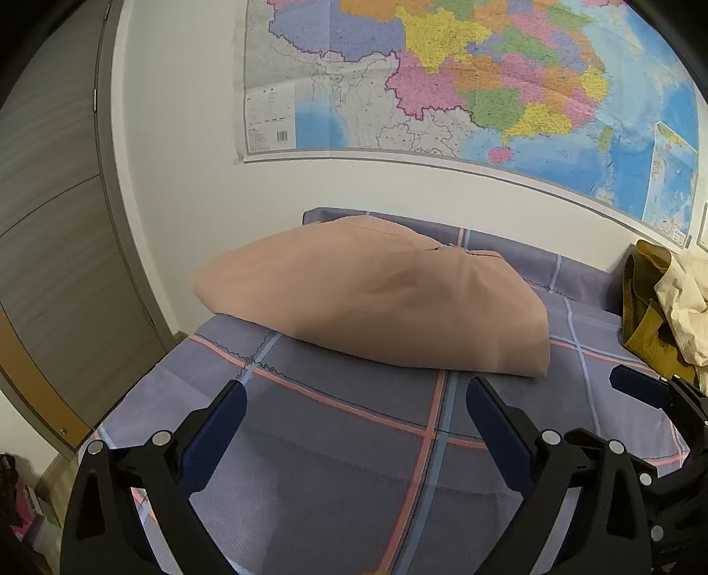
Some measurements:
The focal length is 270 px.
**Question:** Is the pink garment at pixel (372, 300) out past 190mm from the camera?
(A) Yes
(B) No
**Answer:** (A)

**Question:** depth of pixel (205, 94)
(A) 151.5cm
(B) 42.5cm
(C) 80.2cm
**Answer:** (B)

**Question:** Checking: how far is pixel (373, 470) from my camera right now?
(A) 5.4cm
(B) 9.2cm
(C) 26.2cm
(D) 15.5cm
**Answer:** (D)

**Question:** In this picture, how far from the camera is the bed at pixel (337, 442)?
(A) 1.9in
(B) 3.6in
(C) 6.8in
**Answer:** (C)

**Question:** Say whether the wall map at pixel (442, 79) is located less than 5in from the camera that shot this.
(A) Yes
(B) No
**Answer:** (B)

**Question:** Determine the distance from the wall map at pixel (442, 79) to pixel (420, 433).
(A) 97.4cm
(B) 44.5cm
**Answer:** (B)

